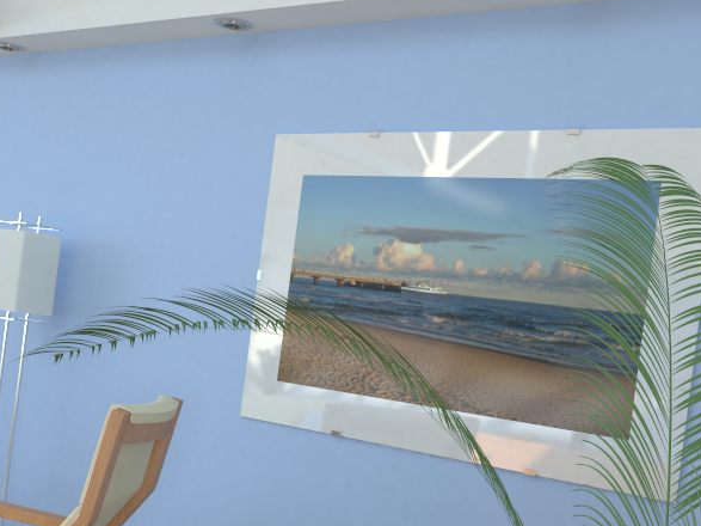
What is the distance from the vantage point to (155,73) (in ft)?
12.7

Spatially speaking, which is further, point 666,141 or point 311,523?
point 311,523

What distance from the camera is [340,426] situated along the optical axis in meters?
3.23

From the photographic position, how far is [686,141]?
2762 millimetres

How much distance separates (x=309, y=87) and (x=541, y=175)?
0.89m

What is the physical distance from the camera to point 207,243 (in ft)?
11.9

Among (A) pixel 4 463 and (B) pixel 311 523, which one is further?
(A) pixel 4 463

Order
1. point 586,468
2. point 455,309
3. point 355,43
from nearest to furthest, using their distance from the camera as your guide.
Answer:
1. point 586,468
2. point 455,309
3. point 355,43

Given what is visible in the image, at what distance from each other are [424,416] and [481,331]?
0.30 metres

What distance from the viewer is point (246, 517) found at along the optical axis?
134 inches

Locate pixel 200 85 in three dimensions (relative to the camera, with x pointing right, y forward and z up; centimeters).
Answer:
(-53, 375, 62)

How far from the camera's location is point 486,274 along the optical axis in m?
3.02

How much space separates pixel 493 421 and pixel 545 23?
1.11 metres

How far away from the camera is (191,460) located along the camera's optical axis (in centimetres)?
356

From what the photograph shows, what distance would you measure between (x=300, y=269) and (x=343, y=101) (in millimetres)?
549

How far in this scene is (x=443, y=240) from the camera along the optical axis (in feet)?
10.2

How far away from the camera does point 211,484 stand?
11.5 ft

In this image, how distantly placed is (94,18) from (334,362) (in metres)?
1.57

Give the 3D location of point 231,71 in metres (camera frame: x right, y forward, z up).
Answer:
(-0.41, 3.68, 0.66)

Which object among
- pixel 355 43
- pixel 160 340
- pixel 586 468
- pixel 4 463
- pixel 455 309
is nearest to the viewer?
pixel 586 468

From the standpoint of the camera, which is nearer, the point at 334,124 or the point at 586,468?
the point at 586,468

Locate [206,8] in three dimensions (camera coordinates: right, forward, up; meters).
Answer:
(-0.48, 3.50, 0.83)

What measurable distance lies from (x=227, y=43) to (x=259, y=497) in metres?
1.56
